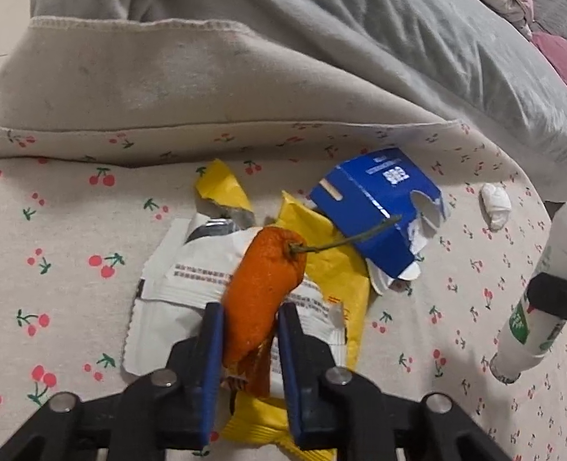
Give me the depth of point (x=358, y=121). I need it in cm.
It's 18.2cm away.
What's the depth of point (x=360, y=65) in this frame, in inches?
6.7in or so.
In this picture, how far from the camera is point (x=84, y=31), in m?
Looks like 0.096m.
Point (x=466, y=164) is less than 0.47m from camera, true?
yep
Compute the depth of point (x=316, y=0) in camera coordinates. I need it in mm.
Around 144mm.
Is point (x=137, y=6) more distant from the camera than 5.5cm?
yep
